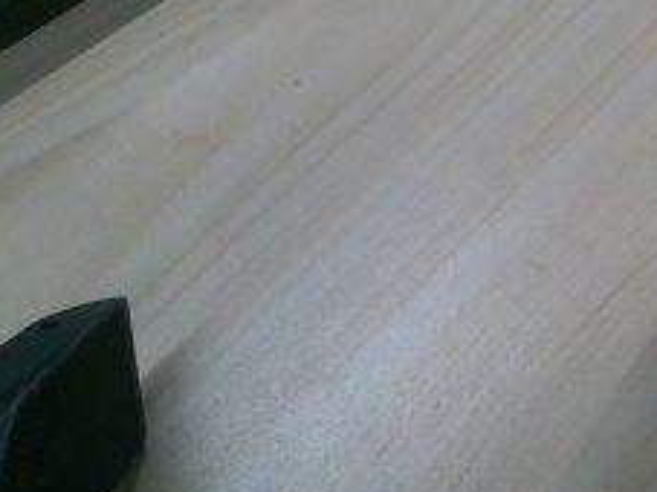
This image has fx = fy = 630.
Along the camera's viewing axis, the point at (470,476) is 10.8 cm out.
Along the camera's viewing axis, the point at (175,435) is 10.5 cm out.
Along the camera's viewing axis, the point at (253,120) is 15.0 cm out.
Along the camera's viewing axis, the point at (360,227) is 13.2 cm out.
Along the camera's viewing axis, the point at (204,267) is 12.9 cm out.
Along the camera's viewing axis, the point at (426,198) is 13.7 cm out.
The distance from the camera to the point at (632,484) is 10.4 cm.
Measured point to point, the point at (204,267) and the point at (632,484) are 9.0 cm apart.
